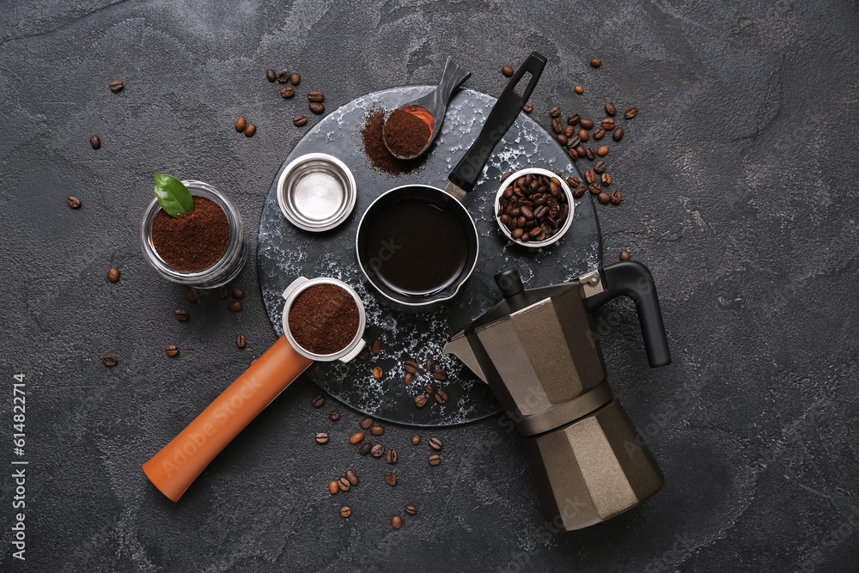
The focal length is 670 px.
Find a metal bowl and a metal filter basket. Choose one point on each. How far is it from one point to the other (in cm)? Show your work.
Metal bowl: pixel (563, 187), depth: about 55.4 cm
Metal filter basket: pixel (316, 192), depth: about 58.1 cm
Gap in the image plane: about 20.9 cm
Depth gap = 58.1 - 55.4 = 2.7 cm
Distance = sqrt(gap in the image plane^2 + depth gap^2) = sqrt(20.9^2 + 2.7^2) = 21.1 cm
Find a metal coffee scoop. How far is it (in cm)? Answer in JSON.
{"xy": [434, 104], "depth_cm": 56.9}
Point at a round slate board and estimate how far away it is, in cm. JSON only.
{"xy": [476, 292], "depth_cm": 56.9}
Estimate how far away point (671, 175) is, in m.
0.61
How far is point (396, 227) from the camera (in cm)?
55.1
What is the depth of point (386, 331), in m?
0.57
